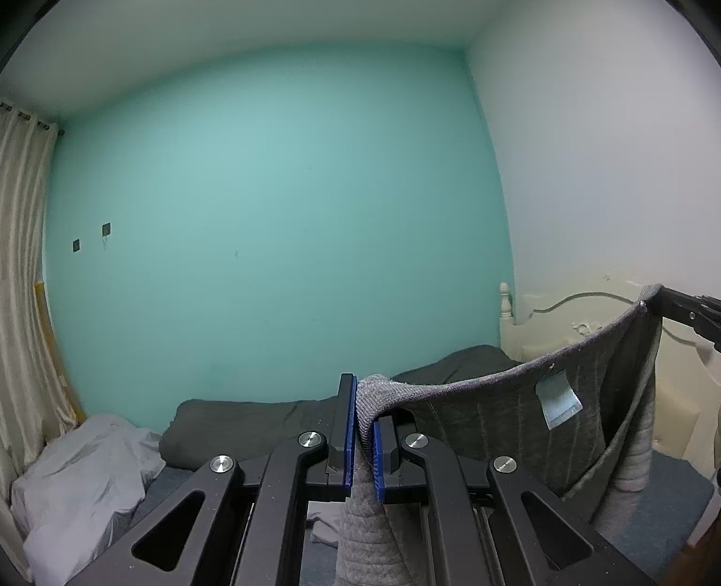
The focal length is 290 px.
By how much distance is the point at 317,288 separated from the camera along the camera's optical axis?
134.6cm

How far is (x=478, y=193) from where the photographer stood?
4.831 ft

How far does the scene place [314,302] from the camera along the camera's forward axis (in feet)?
4.419

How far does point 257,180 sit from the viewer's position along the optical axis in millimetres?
1264

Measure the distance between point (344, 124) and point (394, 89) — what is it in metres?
0.409

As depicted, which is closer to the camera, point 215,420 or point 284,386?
point 215,420

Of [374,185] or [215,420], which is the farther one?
[374,185]

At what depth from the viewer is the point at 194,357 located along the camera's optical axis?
123.9cm

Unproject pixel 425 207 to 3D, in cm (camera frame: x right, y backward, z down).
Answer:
(33.4, -142.2, -44.5)

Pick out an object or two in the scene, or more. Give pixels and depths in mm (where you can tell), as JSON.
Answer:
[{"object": "grey knit garment", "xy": [501, 407], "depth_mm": 143}, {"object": "pale crumpled quilt", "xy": [79, 468]}, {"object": "pale label", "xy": [557, 402], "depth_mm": 150}]

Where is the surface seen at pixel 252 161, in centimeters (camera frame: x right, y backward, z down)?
(-53.1, -125.2, -65.7)

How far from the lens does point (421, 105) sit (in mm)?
1394

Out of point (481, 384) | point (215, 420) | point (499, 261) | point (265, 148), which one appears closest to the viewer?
point (481, 384)

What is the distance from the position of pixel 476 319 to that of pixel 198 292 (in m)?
1.453

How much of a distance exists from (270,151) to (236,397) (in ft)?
4.073

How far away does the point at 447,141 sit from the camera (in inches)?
56.23

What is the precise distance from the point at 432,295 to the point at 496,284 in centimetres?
42.0

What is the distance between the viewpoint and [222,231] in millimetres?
1245
